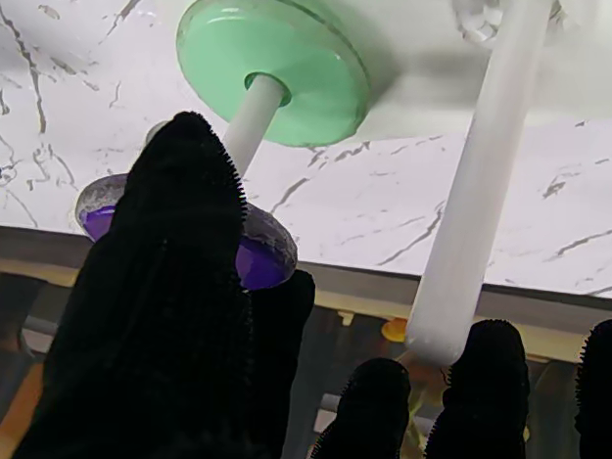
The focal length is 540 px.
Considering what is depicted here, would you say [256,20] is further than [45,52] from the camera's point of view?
No

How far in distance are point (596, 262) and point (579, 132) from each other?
4.34 inches

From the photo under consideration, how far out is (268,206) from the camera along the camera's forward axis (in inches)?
14.63

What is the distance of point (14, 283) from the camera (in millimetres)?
883

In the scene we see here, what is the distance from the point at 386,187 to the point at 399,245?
73 mm

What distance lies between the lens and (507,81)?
11.4 centimetres

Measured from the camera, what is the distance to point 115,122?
1.096 ft

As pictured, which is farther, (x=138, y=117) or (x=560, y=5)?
(x=138, y=117)

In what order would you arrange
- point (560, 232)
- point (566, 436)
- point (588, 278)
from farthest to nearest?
point (566, 436) → point (588, 278) → point (560, 232)

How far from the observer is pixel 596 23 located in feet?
0.404

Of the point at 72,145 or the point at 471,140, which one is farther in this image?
the point at 72,145

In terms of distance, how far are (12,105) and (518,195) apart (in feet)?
1.037

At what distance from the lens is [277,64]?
0.505ft

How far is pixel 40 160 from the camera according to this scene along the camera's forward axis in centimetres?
43.1

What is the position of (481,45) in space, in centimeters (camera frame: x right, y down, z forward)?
(4.5, -4.7, 13.8)

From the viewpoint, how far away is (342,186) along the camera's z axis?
1.007ft

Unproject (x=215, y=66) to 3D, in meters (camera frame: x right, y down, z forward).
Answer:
(-0.027, -0.049, 0.164)

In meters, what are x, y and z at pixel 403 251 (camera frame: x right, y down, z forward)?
(0.066, 0.015, 0.357)

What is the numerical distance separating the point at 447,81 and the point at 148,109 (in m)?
0.200

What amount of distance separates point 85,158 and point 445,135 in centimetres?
27.6

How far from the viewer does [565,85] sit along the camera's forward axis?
0.142 metres

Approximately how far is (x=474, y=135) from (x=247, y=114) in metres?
0.069

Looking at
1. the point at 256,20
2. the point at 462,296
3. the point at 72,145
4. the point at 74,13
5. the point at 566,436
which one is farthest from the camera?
the point at 566,436
